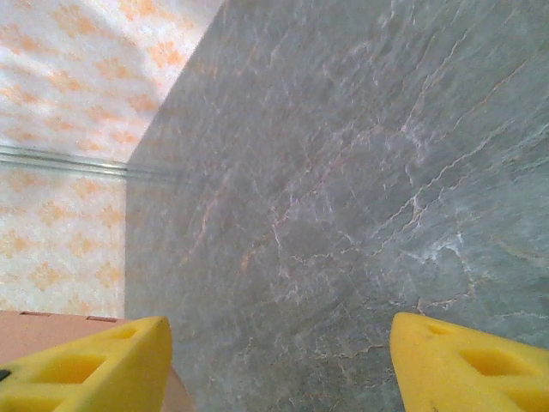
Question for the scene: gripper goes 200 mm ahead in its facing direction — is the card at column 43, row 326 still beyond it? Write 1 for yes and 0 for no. 0
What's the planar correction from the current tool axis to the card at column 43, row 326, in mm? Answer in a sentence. You'd move 145 mm to the left and 86 mm down.
